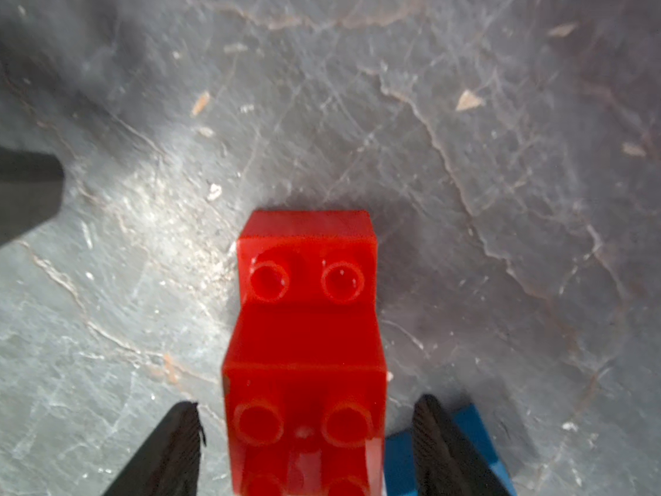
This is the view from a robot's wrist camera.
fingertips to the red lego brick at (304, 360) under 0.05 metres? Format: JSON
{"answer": true}

